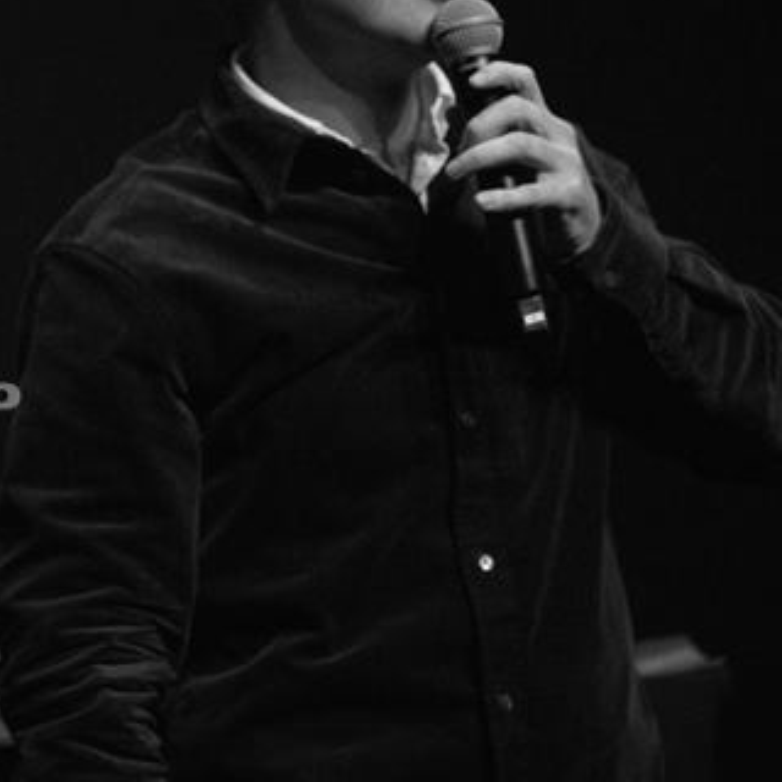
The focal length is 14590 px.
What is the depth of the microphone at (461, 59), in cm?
1010.0
